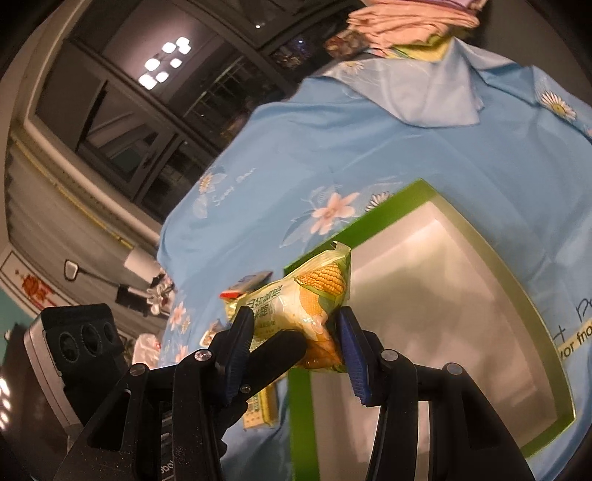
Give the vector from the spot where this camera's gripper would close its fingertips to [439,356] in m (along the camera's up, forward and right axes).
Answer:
(-0.059, 0.033, 0.133)

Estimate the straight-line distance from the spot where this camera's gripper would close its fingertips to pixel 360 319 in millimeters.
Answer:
148

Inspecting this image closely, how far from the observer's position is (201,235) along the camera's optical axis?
28.51 inches

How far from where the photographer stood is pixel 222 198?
654 millimetres

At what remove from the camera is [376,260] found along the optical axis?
0.919 feet

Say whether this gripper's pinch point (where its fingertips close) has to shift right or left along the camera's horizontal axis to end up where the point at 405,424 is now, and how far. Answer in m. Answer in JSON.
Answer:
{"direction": "right", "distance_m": 0.029}

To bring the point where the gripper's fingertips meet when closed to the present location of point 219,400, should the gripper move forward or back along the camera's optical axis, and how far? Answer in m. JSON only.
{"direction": "back", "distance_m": 0.066}

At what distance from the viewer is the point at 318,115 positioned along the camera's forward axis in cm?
48.1

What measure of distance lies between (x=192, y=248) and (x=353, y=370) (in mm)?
779

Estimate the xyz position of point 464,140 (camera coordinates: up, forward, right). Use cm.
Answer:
(19.6, 27.8, 29.6)

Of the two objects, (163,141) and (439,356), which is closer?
(439,356)

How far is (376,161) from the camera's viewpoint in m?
0.40

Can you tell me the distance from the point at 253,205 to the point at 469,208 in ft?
1.74

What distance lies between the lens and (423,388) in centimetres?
6.1

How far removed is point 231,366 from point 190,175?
4.692ft

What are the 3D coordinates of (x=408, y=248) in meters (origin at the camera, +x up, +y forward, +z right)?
(0.006, 0.256, 0.141)

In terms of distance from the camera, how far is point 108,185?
1142 millimetres

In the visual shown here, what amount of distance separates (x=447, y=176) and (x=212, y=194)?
62.5 centimetres

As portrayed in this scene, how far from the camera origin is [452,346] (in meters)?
0.16

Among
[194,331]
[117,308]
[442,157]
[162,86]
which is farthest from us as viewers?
[117,308]

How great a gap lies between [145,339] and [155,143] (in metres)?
1.08

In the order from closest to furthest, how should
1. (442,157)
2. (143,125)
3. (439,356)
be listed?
(439,356), (442,157), (143,125)

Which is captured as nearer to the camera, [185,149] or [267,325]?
[267,325]

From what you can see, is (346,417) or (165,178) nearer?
(346,417)

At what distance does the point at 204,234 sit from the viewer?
71.9cm

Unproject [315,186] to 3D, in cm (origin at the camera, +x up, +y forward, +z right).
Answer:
(15.1, 50.2, 4.9)

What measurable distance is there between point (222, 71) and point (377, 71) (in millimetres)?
1031
